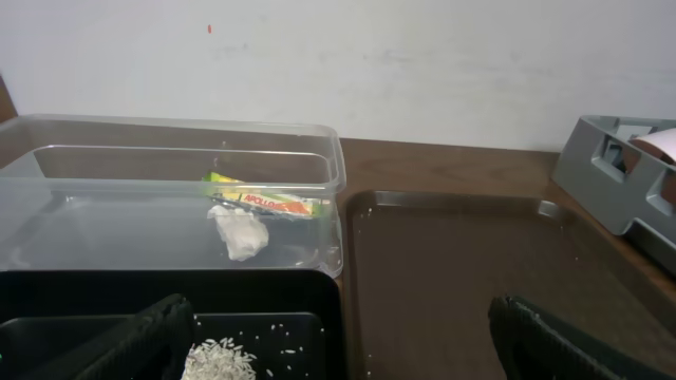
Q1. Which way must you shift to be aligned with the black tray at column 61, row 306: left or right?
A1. Left

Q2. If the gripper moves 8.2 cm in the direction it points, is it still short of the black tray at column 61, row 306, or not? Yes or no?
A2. Yes

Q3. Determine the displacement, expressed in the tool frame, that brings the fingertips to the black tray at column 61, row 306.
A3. Left 21.8 cm; down 12.7 cm; forward 12.8 cm

